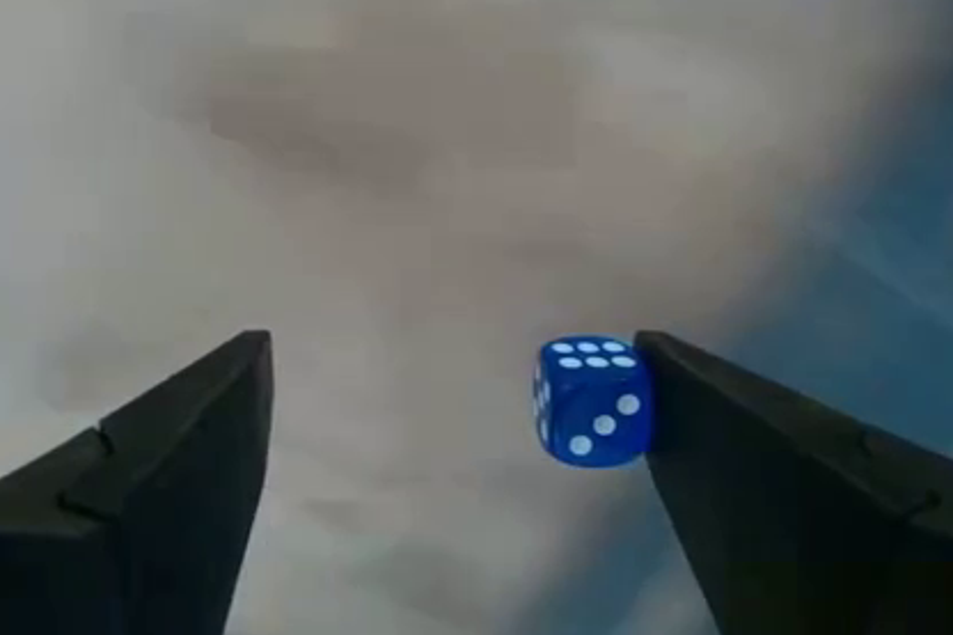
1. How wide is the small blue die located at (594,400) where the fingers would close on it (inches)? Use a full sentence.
To fit around the small blue die located at (594,400), the fingers should spread 0.6 in.
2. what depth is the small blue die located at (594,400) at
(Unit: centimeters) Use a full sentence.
The camera is separated from the small blue die located at (594,400) by 9.8 cm.
